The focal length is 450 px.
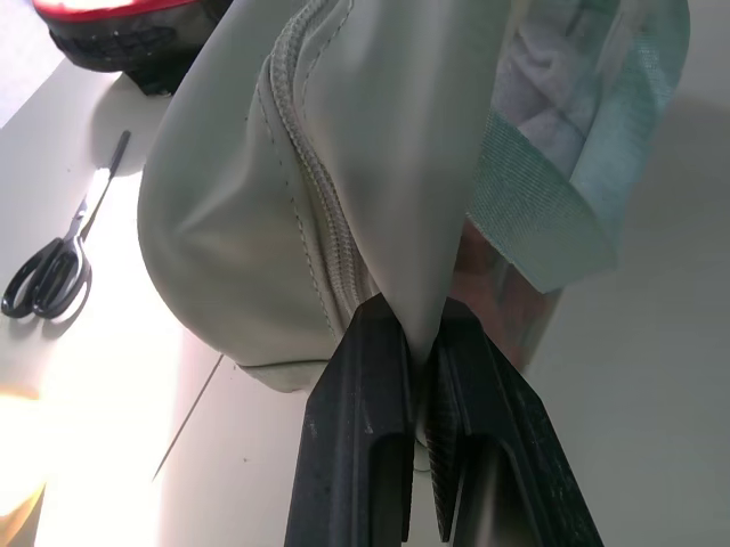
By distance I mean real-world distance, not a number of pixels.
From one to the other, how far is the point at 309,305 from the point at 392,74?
0.058 metres

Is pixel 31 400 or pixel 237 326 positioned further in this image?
pixel 31 400

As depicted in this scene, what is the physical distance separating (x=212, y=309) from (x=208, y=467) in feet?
0.489

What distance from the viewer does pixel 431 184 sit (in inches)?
2.71

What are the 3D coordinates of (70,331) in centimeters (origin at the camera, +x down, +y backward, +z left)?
(3.6, -29.3, 19.5)

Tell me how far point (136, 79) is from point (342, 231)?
378 millimetres

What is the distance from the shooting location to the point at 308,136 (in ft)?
0.273

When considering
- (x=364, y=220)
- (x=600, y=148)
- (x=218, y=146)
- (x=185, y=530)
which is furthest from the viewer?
(x=185, y=530)

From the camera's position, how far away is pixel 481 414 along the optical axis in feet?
0.202

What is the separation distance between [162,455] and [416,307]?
0.219 metres

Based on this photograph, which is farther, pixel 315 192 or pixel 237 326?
pixel 237 326

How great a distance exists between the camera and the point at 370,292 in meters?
0.099

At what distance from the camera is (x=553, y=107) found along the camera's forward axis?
0.629 feet

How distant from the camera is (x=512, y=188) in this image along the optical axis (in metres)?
0.104

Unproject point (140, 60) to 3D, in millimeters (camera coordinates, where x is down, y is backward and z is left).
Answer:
(-175, -360, 183)

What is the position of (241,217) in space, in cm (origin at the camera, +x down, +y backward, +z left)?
(-1.2, -9.5, 2.6)

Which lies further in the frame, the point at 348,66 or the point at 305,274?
the point at 305,274

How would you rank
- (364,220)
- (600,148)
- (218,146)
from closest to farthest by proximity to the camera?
1. (364,220)
2. (218,146)
3. (600,148)

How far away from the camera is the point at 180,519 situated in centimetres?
21.7

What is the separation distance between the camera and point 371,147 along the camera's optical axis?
0.074m

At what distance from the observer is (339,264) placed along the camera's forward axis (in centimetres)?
9.7

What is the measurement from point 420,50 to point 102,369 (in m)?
0.279
